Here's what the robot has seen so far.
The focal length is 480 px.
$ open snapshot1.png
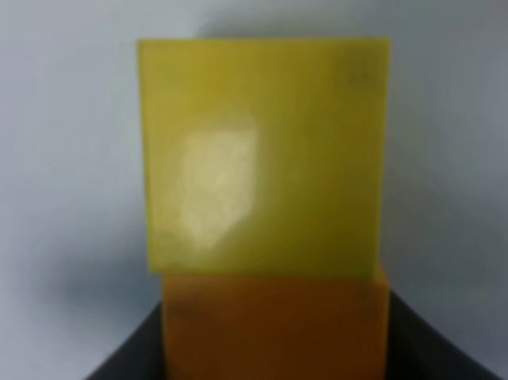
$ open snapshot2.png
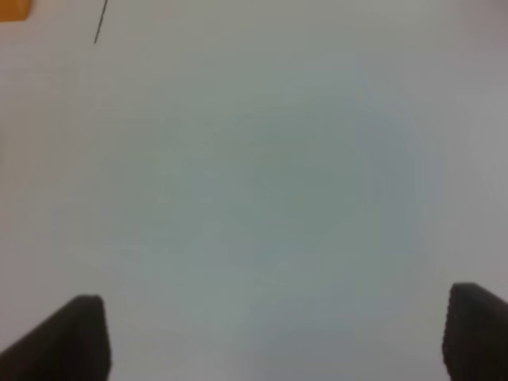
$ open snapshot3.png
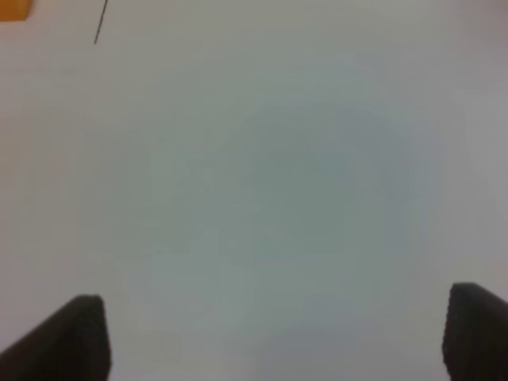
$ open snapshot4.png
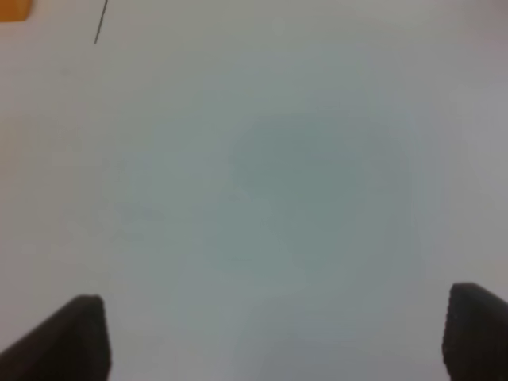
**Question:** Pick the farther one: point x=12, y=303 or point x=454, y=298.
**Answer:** Point x=12, y=303.

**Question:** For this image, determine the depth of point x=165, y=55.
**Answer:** 21 inches.

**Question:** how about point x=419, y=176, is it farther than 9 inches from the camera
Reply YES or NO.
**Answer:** YES.

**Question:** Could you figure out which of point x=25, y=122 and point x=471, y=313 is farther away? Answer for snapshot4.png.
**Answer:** Point x=25, y=122.

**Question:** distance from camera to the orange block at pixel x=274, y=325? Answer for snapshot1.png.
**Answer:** 4 inches.

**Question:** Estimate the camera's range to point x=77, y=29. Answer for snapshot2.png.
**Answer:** 22 inches.

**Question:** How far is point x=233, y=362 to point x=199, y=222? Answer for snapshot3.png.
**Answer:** 5 inches.

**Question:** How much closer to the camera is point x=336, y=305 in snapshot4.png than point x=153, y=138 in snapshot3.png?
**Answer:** 4 inches.

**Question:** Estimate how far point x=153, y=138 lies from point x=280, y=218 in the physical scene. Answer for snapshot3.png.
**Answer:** 6 inches.

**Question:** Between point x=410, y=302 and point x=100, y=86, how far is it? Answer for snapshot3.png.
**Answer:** 14 inches.

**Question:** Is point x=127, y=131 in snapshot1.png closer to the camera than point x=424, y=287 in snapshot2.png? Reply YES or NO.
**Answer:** YES.

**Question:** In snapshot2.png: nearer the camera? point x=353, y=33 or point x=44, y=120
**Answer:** Point x=44, y=120.

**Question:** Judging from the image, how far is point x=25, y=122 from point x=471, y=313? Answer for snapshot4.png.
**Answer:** 18 inches.

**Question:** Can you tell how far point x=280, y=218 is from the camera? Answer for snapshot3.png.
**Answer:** 16 inches.

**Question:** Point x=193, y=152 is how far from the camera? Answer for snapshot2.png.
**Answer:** 18 inches.

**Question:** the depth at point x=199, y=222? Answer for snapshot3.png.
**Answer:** 16 inches.

